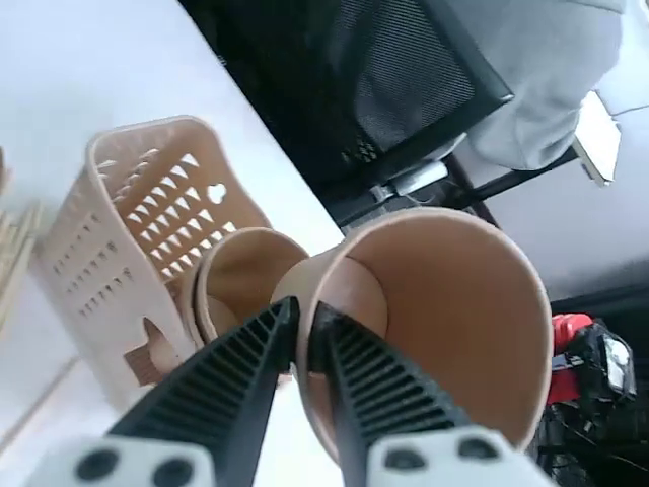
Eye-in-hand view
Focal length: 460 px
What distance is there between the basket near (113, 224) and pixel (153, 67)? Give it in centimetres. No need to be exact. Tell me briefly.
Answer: I get 27 cm.
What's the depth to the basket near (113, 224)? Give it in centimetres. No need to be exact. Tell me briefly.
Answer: Estimated at 24 cm.
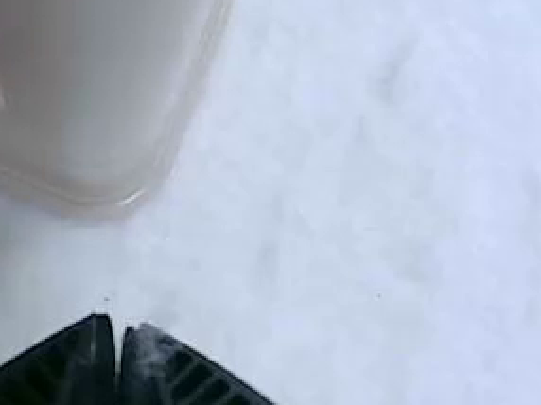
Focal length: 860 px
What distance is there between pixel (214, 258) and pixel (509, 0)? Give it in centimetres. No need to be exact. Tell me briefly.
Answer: I get 9 cm.
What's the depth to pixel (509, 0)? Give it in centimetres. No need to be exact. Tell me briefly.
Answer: Estimated at 21 cm.
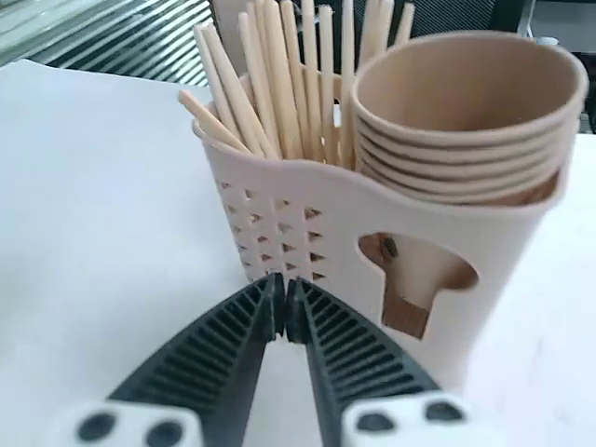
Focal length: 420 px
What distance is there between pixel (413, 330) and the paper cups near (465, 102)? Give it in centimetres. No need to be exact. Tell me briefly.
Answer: I get 12 cm.
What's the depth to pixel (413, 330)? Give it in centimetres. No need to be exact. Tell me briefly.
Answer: Estimated at 23 cm.
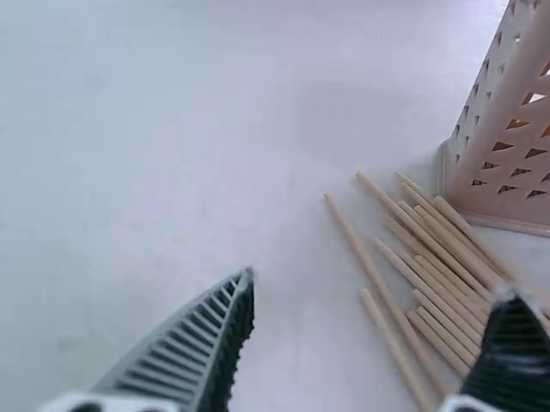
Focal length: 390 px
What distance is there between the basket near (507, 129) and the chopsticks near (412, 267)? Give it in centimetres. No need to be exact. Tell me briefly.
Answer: I get 8 cm.
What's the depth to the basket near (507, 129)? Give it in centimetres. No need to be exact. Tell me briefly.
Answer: Estimated at 18 cm.
